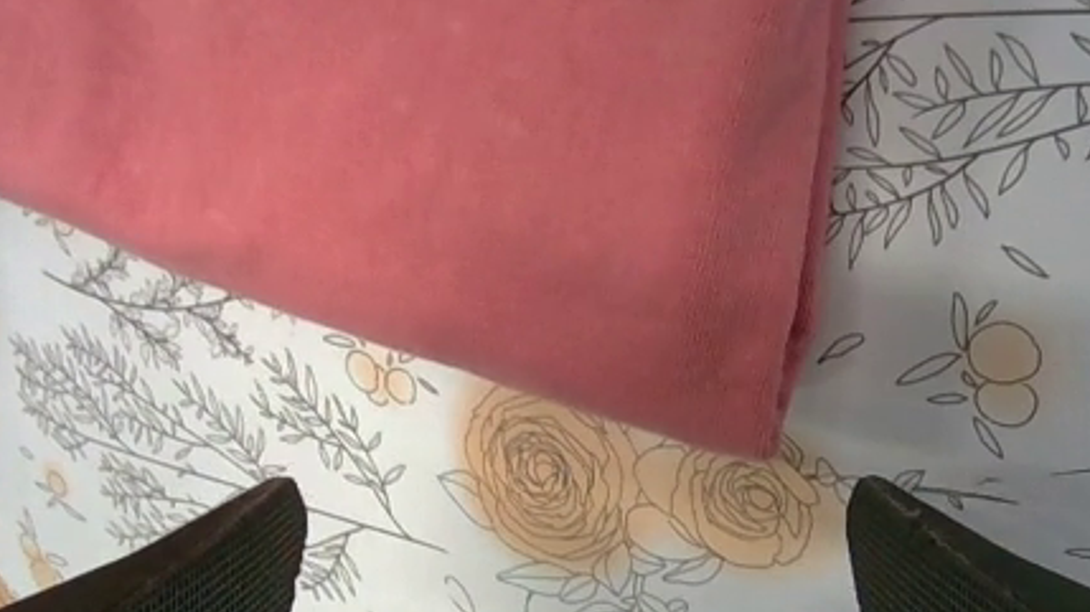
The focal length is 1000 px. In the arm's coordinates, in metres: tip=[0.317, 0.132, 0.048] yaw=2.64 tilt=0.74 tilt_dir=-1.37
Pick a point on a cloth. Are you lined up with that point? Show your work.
Cloth: at (433, 49)
Going straight down, the gripper lands at: (679, 421)
Error right in the picture ≈ -0.034 m
Error up in the picture ≈ 0.064 m
Picture right, in the arm's axes = (cos(yaw), sin(yaw)) = (cos(2.64), sin(2.64)) = (-0.877, 0.481)
Picture up, in the arm's axes = (-sin(yaw), cos(yaw)) = (-0.481, -0.877)
Move = error right * picture right + error up * picture up = -0.034 * (-0.877, 0.481) + 0.064 * (-0.481, -0.877) = (-0.001, -0.072) m
Target = tip + move = (0.317, 0.132) + (-0.001, -0.072) = (0.316, 0.060) m
Length of the move = sqrt((-0.001)^2 + (-0.072)^2) = 0.072 m
Lined up (within 0.02 m)? 0.072 >= 0.02, so no
